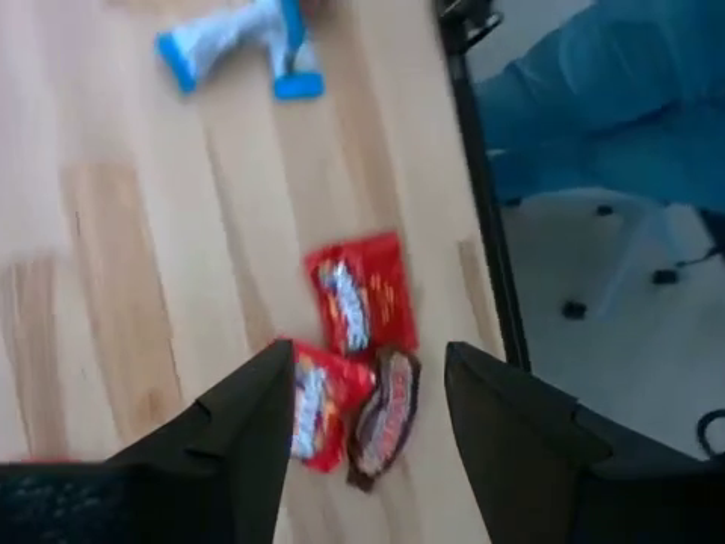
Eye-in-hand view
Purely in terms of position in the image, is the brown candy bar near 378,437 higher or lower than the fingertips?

The brown candy bar near 378,437 is lower in the image.

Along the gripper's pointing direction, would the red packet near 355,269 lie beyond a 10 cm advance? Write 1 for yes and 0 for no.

1

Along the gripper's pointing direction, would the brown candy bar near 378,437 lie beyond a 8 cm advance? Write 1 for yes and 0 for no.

1

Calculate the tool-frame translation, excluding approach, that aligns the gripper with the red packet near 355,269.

To center the red packet near 355,269 on the tool axis, the gripper moves 0.8 cm right and 5.1 cm down.

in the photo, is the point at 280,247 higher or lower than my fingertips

In the photo, the point at 280,247 appears higher than the fingertips.

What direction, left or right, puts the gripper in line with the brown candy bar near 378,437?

Going by the photo, right.

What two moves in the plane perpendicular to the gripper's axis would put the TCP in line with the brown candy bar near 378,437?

Move the gripper 2.1 cm right and 14.4 cm down.

